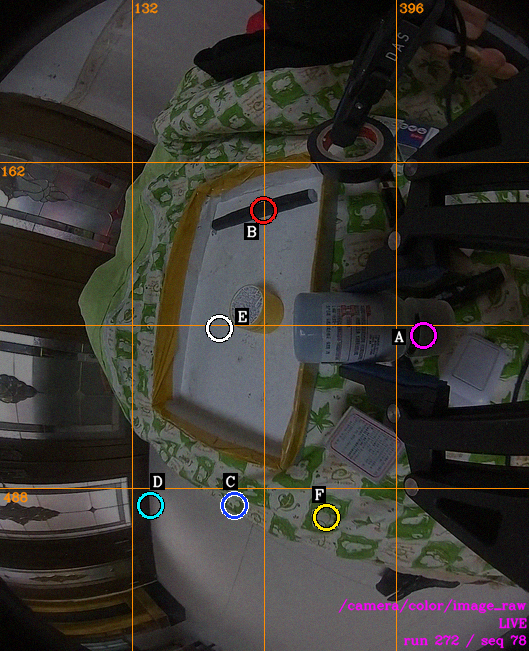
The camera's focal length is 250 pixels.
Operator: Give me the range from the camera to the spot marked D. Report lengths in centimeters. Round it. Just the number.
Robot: 119
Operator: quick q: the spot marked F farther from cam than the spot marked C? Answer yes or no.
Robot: No
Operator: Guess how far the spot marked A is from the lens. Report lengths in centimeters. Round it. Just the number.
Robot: 10
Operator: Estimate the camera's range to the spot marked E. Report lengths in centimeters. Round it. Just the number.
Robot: 28
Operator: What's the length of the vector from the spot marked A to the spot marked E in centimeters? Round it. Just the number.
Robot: 22
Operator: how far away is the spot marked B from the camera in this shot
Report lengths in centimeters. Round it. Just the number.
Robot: 26
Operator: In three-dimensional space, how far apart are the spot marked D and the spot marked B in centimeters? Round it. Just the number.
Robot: 183
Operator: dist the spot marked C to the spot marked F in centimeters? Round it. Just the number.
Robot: 13
